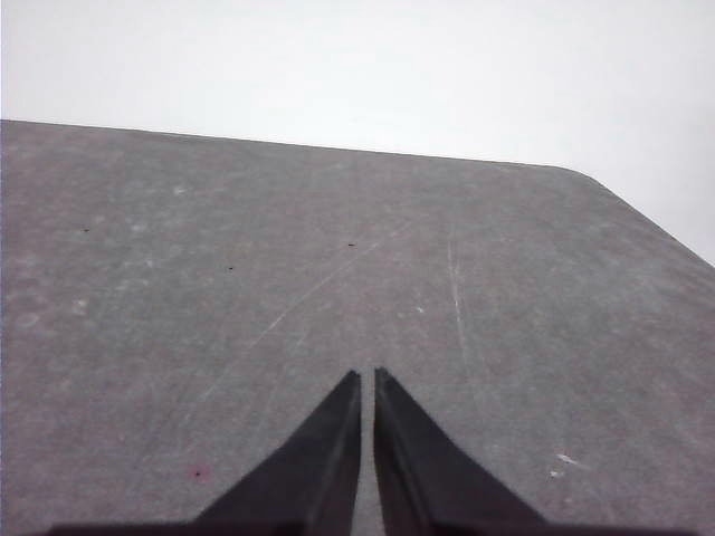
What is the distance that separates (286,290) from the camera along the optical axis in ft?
1.263

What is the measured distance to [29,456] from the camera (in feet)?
0.778

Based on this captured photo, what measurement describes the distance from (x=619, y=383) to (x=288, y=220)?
313 millimetres

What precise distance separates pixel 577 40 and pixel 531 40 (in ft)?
0.197

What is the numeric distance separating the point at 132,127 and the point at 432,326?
1.697ft

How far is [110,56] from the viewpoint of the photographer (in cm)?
62.1

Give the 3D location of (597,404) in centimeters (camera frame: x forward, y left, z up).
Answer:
(31.8, -14.4, -8.7)

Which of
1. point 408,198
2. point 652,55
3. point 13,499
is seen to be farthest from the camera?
point 652,55

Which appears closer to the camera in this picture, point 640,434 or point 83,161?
point 640,434

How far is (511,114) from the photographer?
2.280ft

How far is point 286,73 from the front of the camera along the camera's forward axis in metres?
0.646

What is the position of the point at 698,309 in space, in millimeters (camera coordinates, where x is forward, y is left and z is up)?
(439, -286, -37)

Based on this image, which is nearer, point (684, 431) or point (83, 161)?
point (684, 431)

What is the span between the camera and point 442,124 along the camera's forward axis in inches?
27.39

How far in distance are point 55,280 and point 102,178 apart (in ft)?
0.649

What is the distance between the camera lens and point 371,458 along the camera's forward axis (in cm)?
26.3

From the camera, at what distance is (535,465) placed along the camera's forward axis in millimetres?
271

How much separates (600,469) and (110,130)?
662 mm

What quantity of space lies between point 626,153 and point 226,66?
56.7 cm

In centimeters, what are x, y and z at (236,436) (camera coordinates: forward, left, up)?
(26.3, 6.8, -8.8)

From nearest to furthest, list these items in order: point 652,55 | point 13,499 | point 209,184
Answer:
1. point 13,499
2. point 209,184
3. point 652,55

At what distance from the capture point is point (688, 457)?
289 mm

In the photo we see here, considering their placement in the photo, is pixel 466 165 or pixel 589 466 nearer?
pixel 589 466
